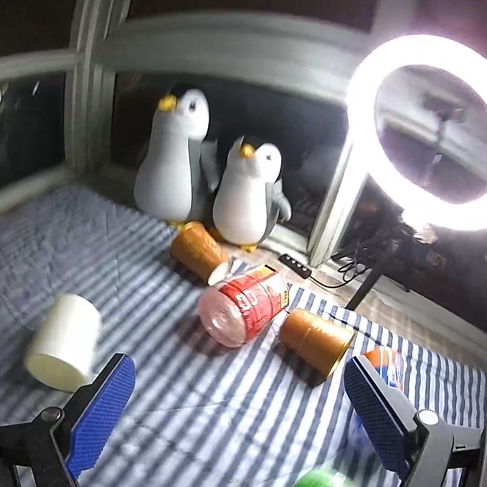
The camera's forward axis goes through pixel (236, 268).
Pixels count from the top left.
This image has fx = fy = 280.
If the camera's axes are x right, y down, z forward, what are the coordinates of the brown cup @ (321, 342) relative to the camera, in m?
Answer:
[0.102, 0.081, 0.334]
